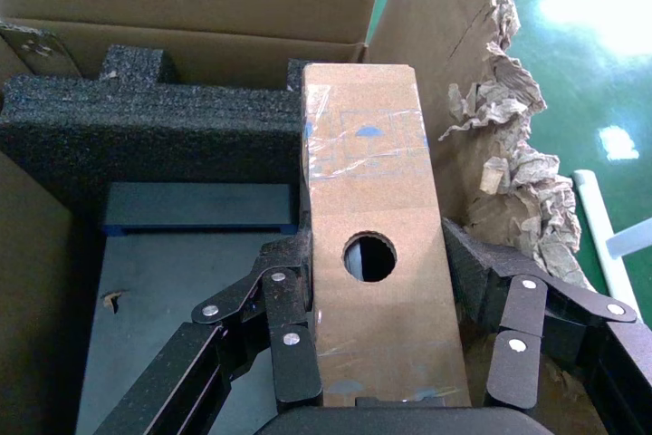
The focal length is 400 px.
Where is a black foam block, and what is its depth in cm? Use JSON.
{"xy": [123, 127], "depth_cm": 27.3}
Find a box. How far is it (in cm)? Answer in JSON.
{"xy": [230, 40], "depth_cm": 32.2}
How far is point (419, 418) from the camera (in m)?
0.068
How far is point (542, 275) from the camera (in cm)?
11.4
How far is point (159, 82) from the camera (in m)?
0.297
